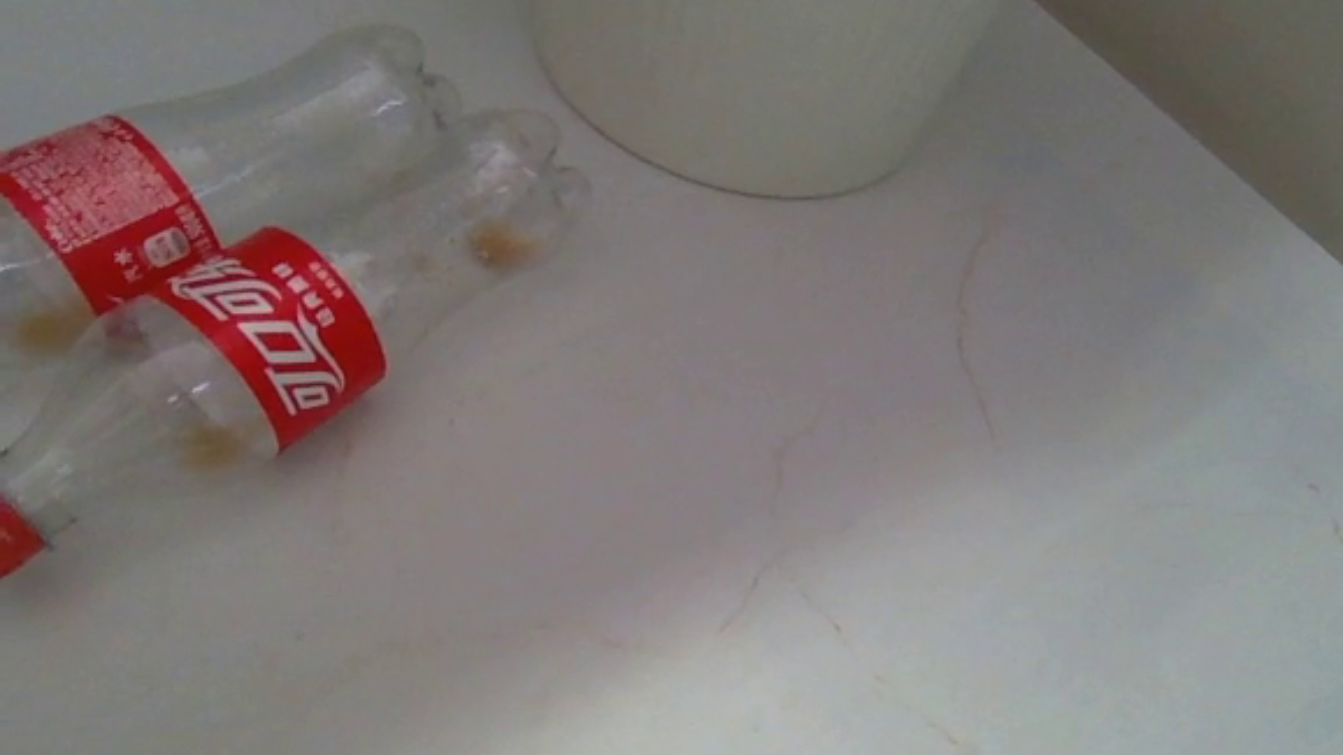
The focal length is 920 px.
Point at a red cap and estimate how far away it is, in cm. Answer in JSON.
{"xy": [24, 542], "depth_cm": 25.2}
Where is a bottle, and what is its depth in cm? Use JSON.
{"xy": [203, 375], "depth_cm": 26.6}
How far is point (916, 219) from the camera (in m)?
0.472
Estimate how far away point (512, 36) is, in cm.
46.2
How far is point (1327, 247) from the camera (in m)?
0.623
